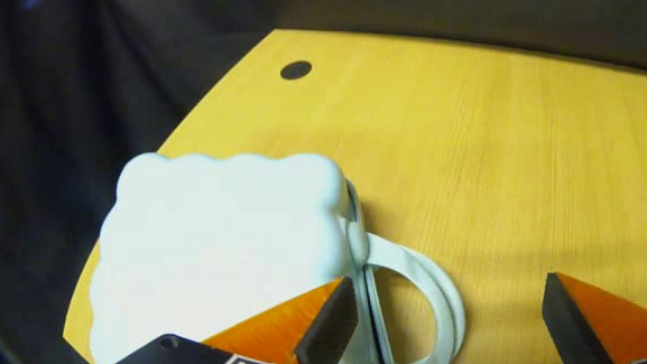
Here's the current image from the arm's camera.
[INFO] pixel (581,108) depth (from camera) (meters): 0.373
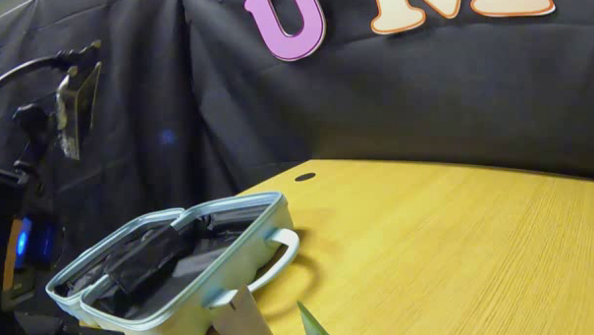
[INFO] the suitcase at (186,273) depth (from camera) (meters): 0.457
